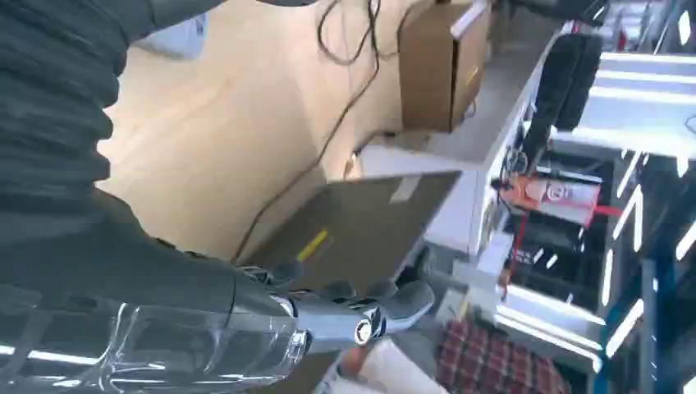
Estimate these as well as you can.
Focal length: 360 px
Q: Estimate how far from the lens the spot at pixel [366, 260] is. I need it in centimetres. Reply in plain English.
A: The spot at pixel [366, 260] has a depth from the camera of 37.8 centimetres.
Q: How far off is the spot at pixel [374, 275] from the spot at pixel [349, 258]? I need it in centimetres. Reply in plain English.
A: Measured in 3D, the distance from the spot at pixel [349, 258] to the spot at pixel [374, 275] is 4.9 centimetres.
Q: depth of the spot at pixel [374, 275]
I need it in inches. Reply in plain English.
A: The spot at pixel [374, 275] lies at roughly 13.9 inches from the camera.
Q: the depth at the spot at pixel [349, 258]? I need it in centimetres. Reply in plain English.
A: Relative to the camera, the spot at pixel [349, 258] sits at a depth of 39.2 centimetres.
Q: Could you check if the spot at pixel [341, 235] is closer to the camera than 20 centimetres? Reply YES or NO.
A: NO
